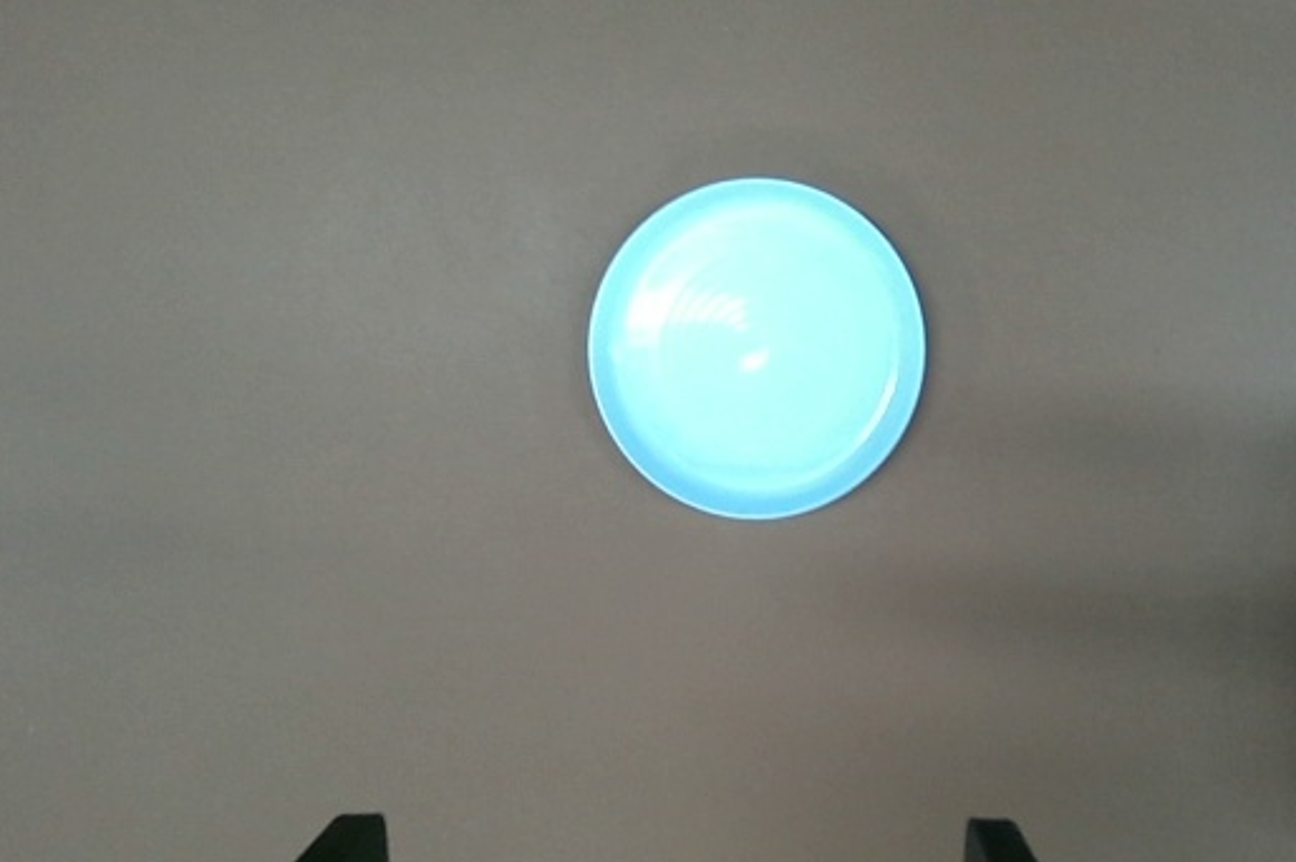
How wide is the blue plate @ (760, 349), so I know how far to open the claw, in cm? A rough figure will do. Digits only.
19
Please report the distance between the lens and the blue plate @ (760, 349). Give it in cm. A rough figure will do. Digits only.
55
